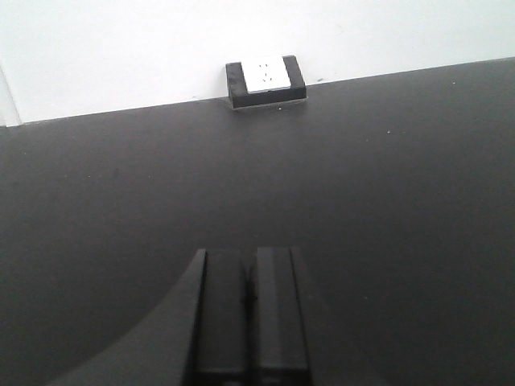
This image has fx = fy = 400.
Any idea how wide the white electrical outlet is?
about 8.8 cm

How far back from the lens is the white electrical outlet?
about 78.8 cm

